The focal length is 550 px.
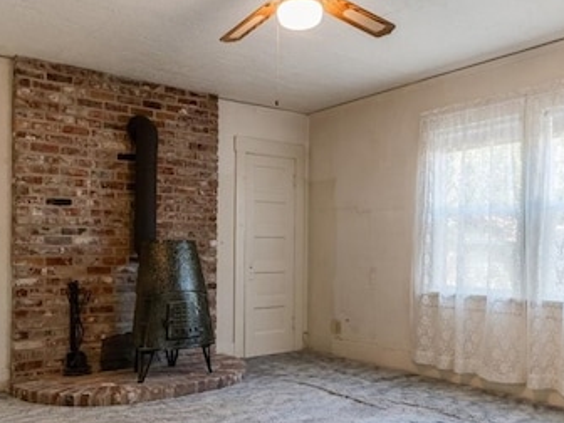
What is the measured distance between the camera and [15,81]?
4.36 m

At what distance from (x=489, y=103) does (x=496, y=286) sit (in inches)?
55.4

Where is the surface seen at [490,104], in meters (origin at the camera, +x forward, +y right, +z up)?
(4.31, 1.60, 0.80)

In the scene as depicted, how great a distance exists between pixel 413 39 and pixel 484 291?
1936 millimetres

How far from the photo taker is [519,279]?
4.00m

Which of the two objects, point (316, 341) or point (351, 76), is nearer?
point (351, 76)

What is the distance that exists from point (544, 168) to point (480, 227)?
2.13ft

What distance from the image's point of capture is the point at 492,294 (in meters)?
4.13

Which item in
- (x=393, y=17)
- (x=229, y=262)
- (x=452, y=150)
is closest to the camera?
(x=393, y=17)

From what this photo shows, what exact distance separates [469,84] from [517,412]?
2.56m

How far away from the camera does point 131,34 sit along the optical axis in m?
3.91

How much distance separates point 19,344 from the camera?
4165 mm

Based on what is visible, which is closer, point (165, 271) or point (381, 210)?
point (165, 271)

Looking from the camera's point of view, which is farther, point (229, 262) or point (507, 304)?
point (229, 262)

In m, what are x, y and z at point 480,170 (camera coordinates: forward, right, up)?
(4.31, 1.55, 0.31)

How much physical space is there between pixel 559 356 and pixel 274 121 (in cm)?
353

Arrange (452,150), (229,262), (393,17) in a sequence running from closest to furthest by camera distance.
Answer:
1. (393,17)
2. (452,150)
3. (229,262)

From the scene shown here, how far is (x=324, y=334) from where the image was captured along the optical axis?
18.7 ft

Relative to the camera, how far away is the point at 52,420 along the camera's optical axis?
11.1ft

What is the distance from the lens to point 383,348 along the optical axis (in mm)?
5062

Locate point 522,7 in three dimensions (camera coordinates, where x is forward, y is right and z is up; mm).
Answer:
(3463, 1459, 1219)

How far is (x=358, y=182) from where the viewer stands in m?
5.47

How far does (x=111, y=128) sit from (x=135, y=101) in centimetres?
33
